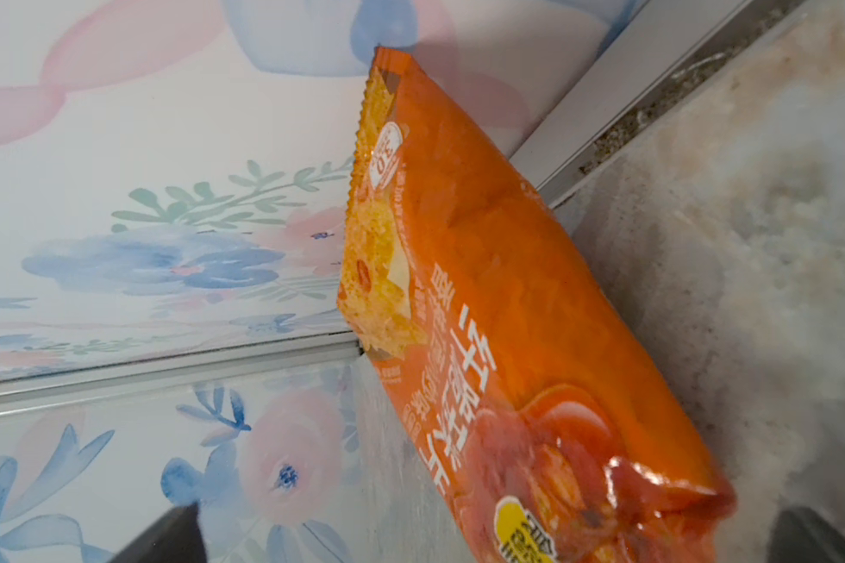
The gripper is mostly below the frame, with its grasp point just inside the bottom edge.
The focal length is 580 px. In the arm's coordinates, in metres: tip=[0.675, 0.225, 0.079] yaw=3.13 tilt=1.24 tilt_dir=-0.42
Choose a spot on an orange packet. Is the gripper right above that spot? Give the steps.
Orange packet: pixel (588, 495)
Going straight down, the gripper lands at: (628, 510)
Offset right in the image ~ -0.009 m
Offset up in the image ~ -0.002 m
Image right, in the arm's axes = (cos(yaw), sin(yaw)) = (cos(3.13), sin(3.13)) = (-1.000, 0.012)
Image up, in the arm's axes = (-sin(yaw), cos(yaw)) = (-0.012, -1.000)
Move = offset right * image right + offset up * image up = -0.009 * (-1.000, 0.012) + (-0.002) * (-0.012, -1.000) = (0.009, 0.002) m
New position = tip + move = (0.675, 0.225) + (0.009, 0.002) = (0.684, 0.227) m
Length of the move = sqrt(0.009**2 + 0.002**2) = 0.009 m
Lined up (within 0.02 m)? 0.009 < 0.02, so yes
